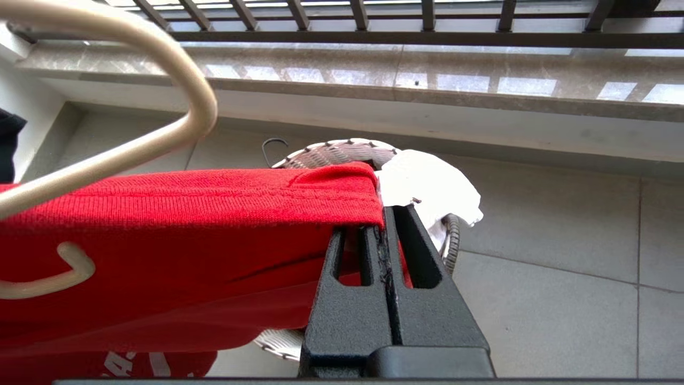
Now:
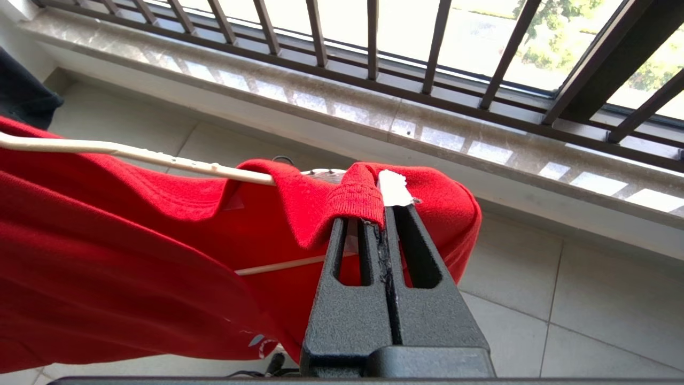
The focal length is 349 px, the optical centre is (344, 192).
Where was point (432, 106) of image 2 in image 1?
[440, 45]
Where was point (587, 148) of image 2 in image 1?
[658, 50]
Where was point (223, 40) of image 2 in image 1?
[198, 28]
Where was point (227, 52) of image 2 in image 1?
[207, 40]
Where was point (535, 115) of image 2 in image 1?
[575, 23]
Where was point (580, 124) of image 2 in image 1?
[641, 19]
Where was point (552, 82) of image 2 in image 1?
out of view
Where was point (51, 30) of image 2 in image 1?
[43, 63]
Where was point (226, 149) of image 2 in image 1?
[234, 149]
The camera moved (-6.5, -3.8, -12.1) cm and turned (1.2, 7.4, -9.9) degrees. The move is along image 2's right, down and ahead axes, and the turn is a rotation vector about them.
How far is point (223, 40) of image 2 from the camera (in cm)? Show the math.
Match in image 1: (198, 28)
Lens distortion: small
Corrected for the turn = (198, 28) rotated by (-1.2, -7.4, 9.9) degrees = (176, 0)
Disparity in x = 176 - 223 = -47 px
Pixels from centre = 176 - 344 = -168 px
Depth = (focal length · move right - pixels from centre · move ahead) / disparity = (349 · (-6.5) - (-168) · (-12.1)) / (-47) = (-2268.5 - 2032.8) / (-47) = -4301.3 / (-47) = 91.5 cm
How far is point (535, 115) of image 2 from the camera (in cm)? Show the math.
Match in image 1: (575, 23)
Lens distortion: small
Corrected for the turn = (575, 23) rotated by (-1.2, -7.4, 9.9) degrees = (536, 79)
Disparity in y = 79 - 115 = -36 px
Pixels from centre = 79 - 192 = -113 px
Depth = (focal length · move down - pixels from centre · move ahead) / disparity = (349 · (-3.8) - (-113) · (-12.1)) / (-36) = (-1326.2 - 1367.3) / (-36) = -2693.5 / (-36) = 74.8 cm
